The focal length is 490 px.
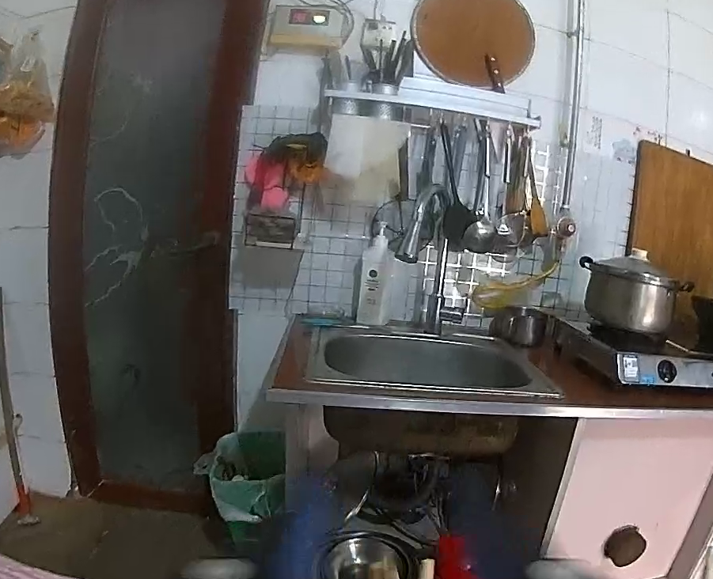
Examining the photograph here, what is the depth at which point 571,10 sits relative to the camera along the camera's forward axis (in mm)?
1288

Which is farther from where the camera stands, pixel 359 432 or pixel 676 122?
pixel 676 122

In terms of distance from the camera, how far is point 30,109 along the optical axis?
47.27 inches

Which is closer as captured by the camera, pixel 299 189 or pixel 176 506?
pixel 299 189

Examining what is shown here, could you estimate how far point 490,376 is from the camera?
103.0 cm

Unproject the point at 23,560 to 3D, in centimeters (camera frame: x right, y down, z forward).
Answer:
(-110.3, 80.9, 112.0)

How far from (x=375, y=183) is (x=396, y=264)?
24.1 centimetres

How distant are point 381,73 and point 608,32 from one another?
0.79 m

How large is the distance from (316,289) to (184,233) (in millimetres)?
432

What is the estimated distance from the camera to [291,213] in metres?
1.30

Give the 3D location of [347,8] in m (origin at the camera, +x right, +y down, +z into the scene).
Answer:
(-0.040, -0.829, 1.264)

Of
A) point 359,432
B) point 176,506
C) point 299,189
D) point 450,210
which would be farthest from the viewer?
point 176,506

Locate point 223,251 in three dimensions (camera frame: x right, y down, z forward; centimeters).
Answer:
(-38.7, -11.8, 139.4)

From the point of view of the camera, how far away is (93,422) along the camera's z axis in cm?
147.8

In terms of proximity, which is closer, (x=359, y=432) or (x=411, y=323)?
(x=359, y=432)

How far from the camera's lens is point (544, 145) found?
1350 millimetres

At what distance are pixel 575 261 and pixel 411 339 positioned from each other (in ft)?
1.94

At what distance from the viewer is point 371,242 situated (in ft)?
4.44

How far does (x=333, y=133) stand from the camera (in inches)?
46.45

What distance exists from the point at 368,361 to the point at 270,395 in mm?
286

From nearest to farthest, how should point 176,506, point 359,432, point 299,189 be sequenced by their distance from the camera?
1. point 359,432
2. point 299,189
3. point 176,506

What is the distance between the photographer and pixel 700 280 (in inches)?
55.84

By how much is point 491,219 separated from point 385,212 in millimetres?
286
